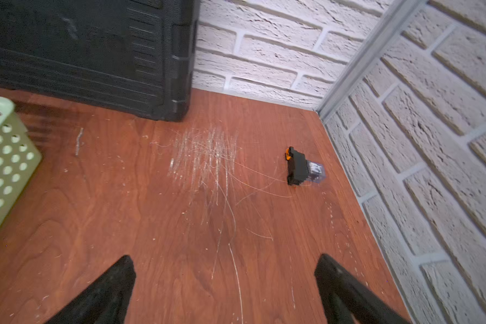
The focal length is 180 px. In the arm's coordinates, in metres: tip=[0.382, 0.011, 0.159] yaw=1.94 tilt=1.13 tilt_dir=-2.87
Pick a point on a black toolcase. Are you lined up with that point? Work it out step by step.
Black toolcase: at (85, 50)
Going straight down, the gripper lands at: (200, 292)
Offset right in the image ≈ -0.186 m
Offset up in the image ≈ 0.235 m
Image right, in the arm's axes = (cos(yaw), sin(yaw)) = (cos(1.94), sin(1.94)) = (-0.361, 0.933)
Image up, in the arm's axes = (-sin(yaw), cos(yaw)) = (-0.933, -0.361)
Move = offset right × image right + offset up × image up = -0.186 × (-0.361, 0.933) + 0.235 × (-0.933, -0.361) = (-0.152, -0.258) m
Target = tip + move = (0.382, 0.011) + (-0.152, -0.258) = (0.230, -0.247) m
Distance to move = √((-0.152)² + (-0.258)²) = 0.299 m
Lined up (within 0.02 m)? 0.299 ≥ 0.02, so no
